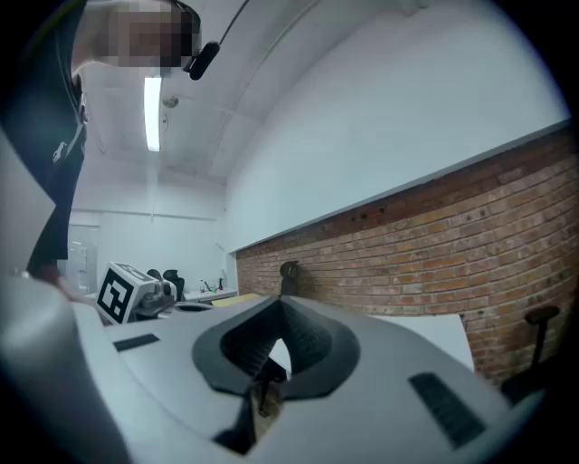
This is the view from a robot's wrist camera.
[request] Seen from the camera, which is farther off, point (291, 132) or point (276, 273)?
[reply] point (276, 273)
[request] Seen from the camera, which is farther off, point (233, 224) or point (292, 157)?
[reply] point (233, 224)
[request] Seen from the camera, which is farther off, point (403, 198) or point (326, 232)?
[reply] point (326, 232)
[request] What's the straight distance from point (403, 198) over to point (233, 224) in cm? A rough figure will do. Leave out the unit.
[reply] 212
[request] please estimate depth for point (257, 176)
Use cm. A rough figure will do. Leave out the unit.
[reply] 161
[request] How long would a straight line from point (326, 232) to point (257, 176) be in cm? A rough figure will do. Leave out the unit.
[reply] 113
[request] I want to know how far point (291, 132) is from point (292, 157). Use cm. A rough figure will do. Leave out the unit.
[reply] 30
